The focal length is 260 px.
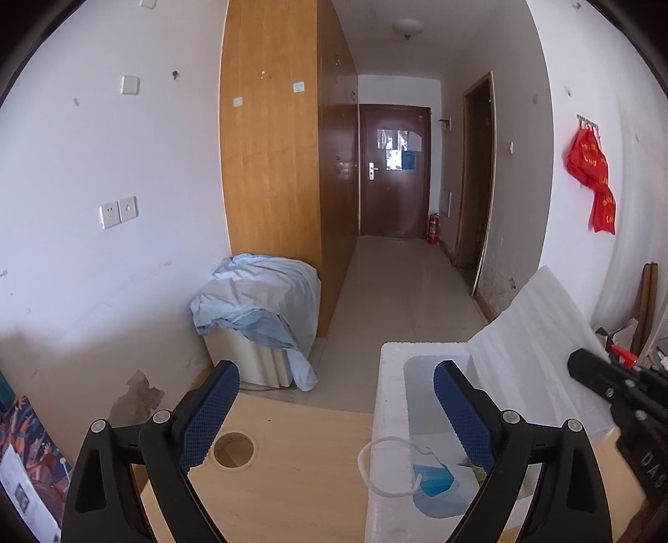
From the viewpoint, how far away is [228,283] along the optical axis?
124.6 cm

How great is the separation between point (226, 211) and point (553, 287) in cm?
155.8

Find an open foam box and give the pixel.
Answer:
(388, 417)

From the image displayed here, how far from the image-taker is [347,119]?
6.694 feet

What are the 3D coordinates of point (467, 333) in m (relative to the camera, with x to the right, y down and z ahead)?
(0.942, 0.310, 1.640)

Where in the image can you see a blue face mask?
[434, 480]

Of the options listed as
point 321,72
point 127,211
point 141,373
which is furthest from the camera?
point 321,72

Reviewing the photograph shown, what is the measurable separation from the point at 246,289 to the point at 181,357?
0.48 metres

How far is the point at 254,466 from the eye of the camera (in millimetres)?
256

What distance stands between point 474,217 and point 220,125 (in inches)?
97.15

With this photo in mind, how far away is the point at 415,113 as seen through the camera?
284.2 cm

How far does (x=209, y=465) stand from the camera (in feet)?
0.81

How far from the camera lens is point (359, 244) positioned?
338.9 cm

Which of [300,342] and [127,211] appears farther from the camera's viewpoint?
[300,342]

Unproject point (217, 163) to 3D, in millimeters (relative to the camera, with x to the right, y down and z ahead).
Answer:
(-666, -718, 1211)

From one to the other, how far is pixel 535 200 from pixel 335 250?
1396 millimetres

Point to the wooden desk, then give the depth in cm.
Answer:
[293,480], 24.1 cm

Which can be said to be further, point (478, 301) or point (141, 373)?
point (478, 301)

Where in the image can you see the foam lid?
(537, 334)

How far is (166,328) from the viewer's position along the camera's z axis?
972mm

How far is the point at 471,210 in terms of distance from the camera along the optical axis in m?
2.35
